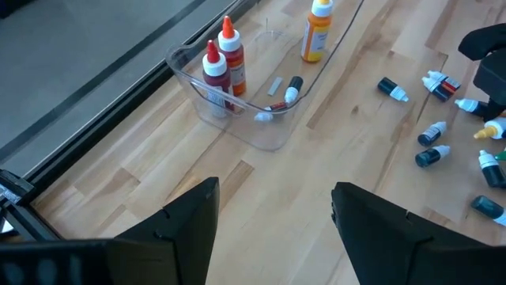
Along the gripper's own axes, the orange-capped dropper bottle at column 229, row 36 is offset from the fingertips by 4.3 centimetres to the left, 7.3 centimetres up and 24.7 centimetres forward.
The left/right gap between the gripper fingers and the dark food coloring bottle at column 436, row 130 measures 24.1 centimetres to the right.
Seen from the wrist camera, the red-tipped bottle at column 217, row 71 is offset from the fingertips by 5.6 centimetres to the left.
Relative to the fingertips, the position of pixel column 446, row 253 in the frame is lower.
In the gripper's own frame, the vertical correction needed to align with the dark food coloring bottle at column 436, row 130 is 4.6 centimetres down.
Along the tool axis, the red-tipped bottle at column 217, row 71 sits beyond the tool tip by 22.0 centimetres.
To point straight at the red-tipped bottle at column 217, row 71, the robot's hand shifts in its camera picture up.
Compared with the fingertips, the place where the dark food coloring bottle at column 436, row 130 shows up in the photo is higher.
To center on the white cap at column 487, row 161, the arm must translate right.
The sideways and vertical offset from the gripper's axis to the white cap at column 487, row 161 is 29.4 centimetres to the right and 7.8 centimetres down.
